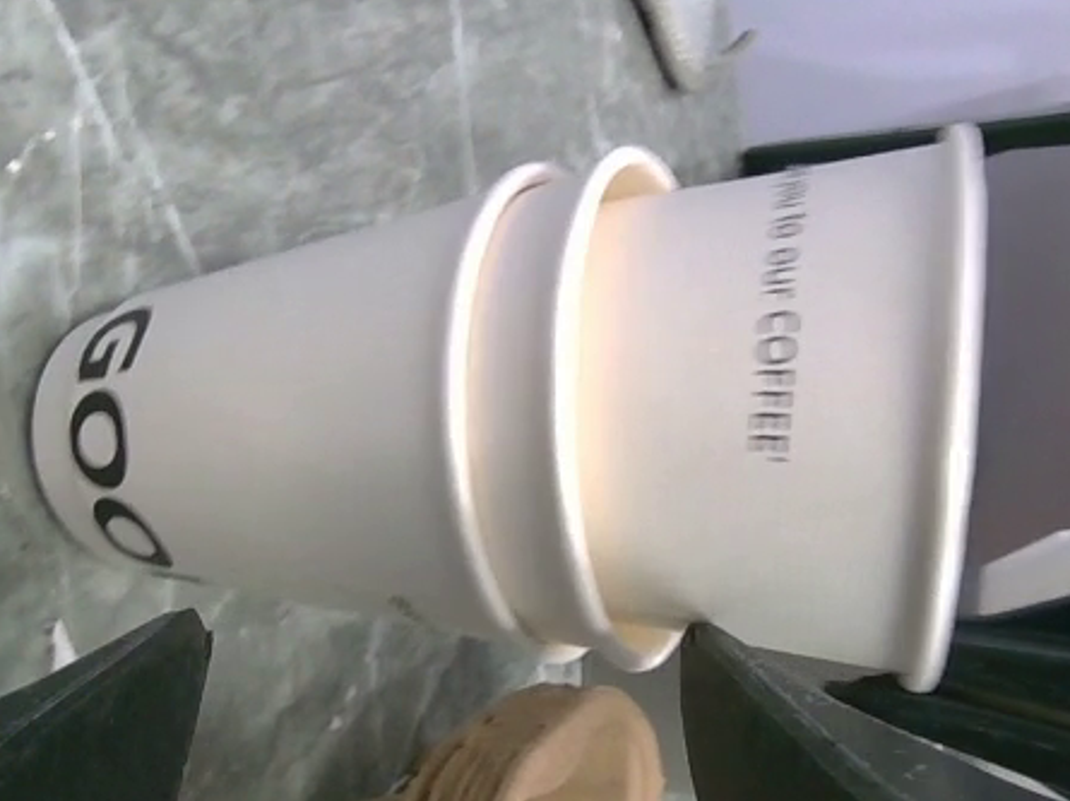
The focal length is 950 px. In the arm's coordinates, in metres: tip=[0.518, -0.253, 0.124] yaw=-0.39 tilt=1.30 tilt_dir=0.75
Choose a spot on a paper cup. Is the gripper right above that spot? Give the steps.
Paper cup: pixel (780, 378)
Going straight down, the gripper lands at: (438, 639)
Error right in the image ≈ -0.004 m
Error up in the image ≈ 0.032 m
Image right, in the arm's axes = (cos(yaw), sin(yaw)) = (cos(-0.39), sin(-0.39)) = (0.925, -0.380)
Image up, in the arm's axes = (-sin(yaw), cos(yaw)) = (0.380, 0.925)
Move = error right × image right + error up × image up = -0.004 × (0.925, -0.380) + 0.032 × (0.380, 0.925) = (0.008, 0.031) m
New position = tip + move = (0.518, -0.253) + (0.008, 0.031) = (0.526, -0.222) m
Length of the move = √(0.008² + 0.031²) = 0.032 m
Lined up (within 0.02 m)? 0.032 ≥ 0.02, so no
